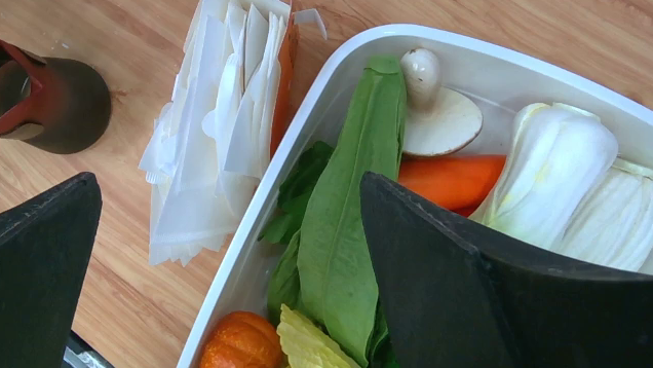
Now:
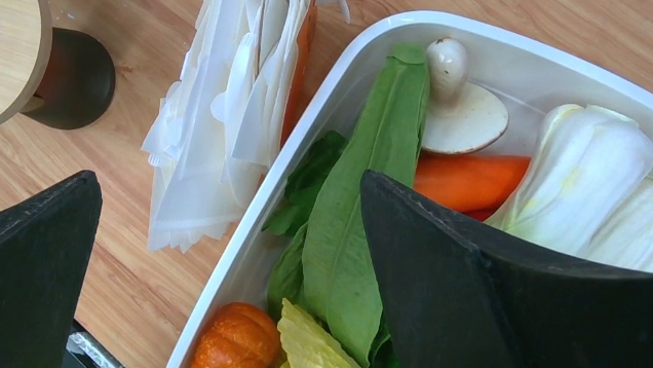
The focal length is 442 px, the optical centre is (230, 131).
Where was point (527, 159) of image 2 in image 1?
[503, 157]
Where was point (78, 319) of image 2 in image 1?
[85, 338]
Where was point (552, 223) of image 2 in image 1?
[529, 215]
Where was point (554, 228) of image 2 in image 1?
[531, 220]
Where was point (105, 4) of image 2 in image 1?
[97, 33]
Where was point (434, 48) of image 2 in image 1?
[408, 58]
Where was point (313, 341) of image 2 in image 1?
[312, 343]
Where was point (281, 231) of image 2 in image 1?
[276, 239]
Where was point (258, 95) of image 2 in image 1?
[245, 111]
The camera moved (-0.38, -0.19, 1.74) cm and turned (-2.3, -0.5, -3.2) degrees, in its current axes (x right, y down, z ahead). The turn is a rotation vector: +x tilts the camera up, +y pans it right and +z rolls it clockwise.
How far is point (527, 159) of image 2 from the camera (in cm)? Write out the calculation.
Match in image 1: (503, 157)
Lens distortion: small
Corrected for the turn = (503, 157) rotated by (2.3, 0.5, 3.2) degrees = (506, 155)
Disparity in x = 506 - 527 = -21 px
Pixels from centre = 506 - 230 = 276 px
Depth = (focal length * move right - pixels from centre * move ahead) / disparity = (442 * (-0.38) - 276 * 1.74) / (-21) = (-167.96 - 480.24) / (-21) = -648.2 / (-21) = 30.9 cm
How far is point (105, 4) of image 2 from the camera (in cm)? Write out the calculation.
Match in image 1: (97, 33)
Lens distortion: small
Corrected for the turn = (97, 33) rotated by (2.3, 0.5, 3.2) degrees = (106, 7)
Disparity in y = 7 - 4 = 3 px, too small to triangulate
Depth ≈ 40.8 cm
